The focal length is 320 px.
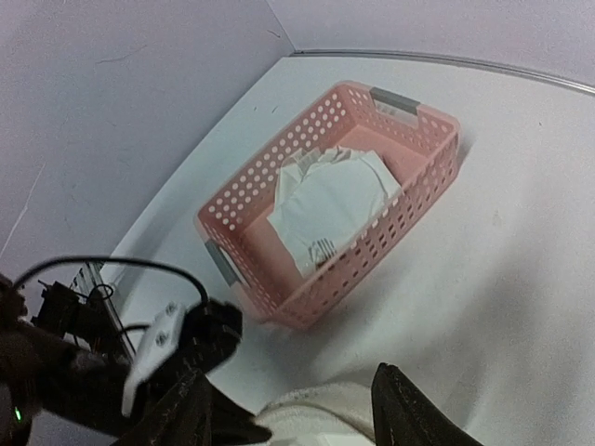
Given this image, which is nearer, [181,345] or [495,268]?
[181,345]

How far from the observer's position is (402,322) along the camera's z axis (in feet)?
0.99

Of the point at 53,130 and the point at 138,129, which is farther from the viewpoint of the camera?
the point at 138,129

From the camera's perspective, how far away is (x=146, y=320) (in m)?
0.48

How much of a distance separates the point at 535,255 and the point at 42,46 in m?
0.81

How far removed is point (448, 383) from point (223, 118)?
27.01 inches

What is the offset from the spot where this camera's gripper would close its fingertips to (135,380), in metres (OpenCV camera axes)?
(-0.087, 0.036, 0.054)

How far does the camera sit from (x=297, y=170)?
1.409 ft

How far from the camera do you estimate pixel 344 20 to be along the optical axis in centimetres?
59.4

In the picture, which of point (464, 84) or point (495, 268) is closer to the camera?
point (495, 268)

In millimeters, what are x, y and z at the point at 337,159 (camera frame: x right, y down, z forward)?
(66, -90, 439)

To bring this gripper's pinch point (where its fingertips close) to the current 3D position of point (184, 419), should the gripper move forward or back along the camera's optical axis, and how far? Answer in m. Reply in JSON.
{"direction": "back", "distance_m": 0.028}

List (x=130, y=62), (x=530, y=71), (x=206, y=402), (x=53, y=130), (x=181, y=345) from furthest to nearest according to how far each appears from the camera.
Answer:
(x=130, y=62) → (x=53, y=130) → (x=530, y=71) → (x=181, y=345) → (x=206, y=402)

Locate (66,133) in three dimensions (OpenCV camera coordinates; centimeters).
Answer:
(-44.2, -17.8, 50.5)

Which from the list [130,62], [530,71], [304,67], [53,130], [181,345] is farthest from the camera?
[304,67]

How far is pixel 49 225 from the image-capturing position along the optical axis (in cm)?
53.9

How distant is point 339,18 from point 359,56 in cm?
9.8

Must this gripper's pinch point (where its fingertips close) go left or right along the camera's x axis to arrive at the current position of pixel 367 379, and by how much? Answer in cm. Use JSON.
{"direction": "right", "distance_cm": 7.5}

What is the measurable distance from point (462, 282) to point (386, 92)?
0.807ft

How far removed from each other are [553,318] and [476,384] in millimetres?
99

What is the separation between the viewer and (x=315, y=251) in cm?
31.5

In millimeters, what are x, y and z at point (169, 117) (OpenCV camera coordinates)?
(-268, -235, 645)

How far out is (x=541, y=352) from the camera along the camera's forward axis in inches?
8.42

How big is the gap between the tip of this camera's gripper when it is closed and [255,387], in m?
0.28

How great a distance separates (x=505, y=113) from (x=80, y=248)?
2.730 feet

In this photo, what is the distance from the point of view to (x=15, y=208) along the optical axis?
47.4 centimetres

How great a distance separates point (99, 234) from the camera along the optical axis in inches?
24.53
